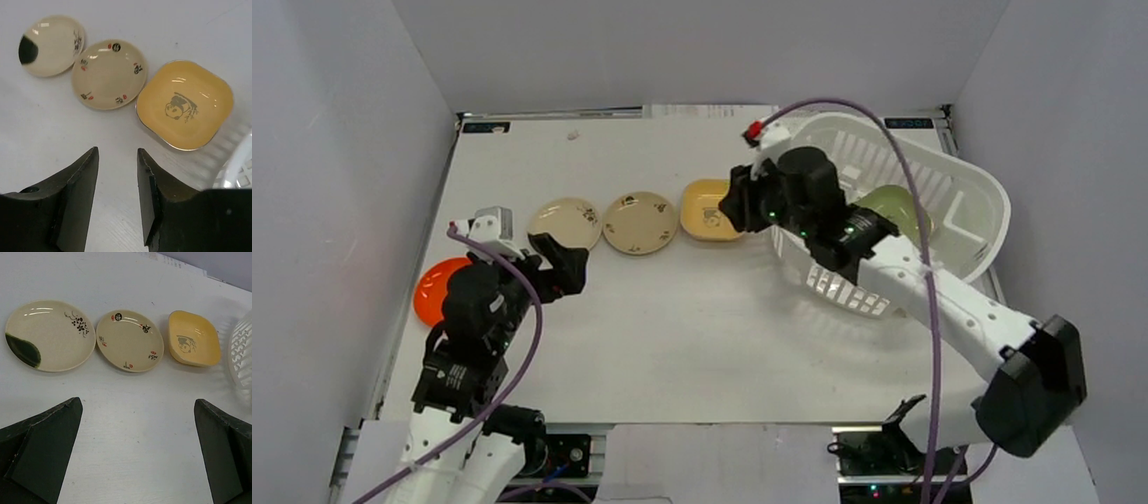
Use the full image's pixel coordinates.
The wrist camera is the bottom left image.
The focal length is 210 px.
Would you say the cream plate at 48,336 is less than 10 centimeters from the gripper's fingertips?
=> no
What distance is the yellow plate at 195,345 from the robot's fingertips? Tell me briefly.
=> 41.1 centimeters.
